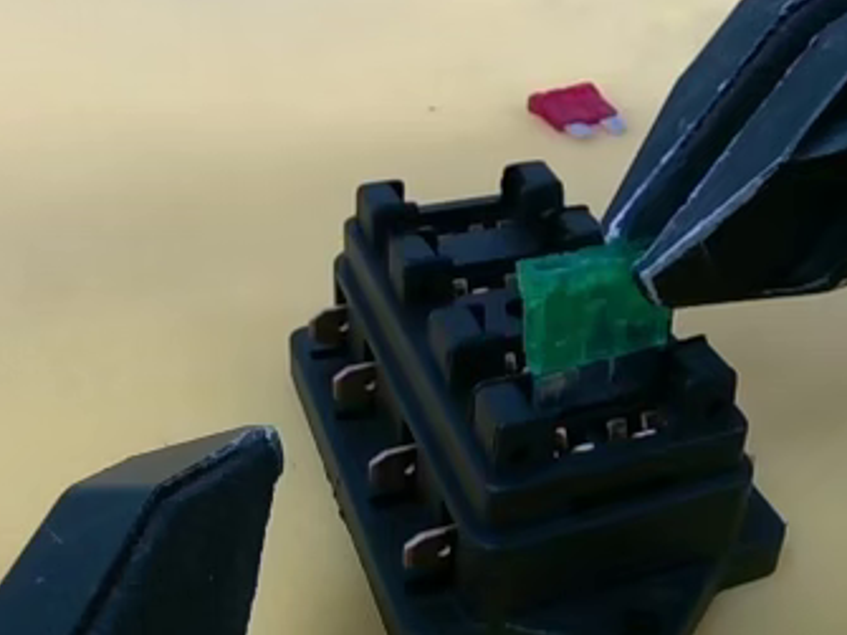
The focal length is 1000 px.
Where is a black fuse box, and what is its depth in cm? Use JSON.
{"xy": [562, 535], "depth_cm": 11.2}
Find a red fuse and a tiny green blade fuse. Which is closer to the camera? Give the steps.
Red fuse: pixel (572, 110), depth ≈ 23.8 cm
Tiny green blade fuse: pixel (590, 312), depth ≈ 10.8 cm
Compare the depths: 10.8 < 23.8
Closer to the camera: tiny green blade fuse
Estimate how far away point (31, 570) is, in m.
0.068
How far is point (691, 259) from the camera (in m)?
0.103
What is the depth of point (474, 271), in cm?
13.7
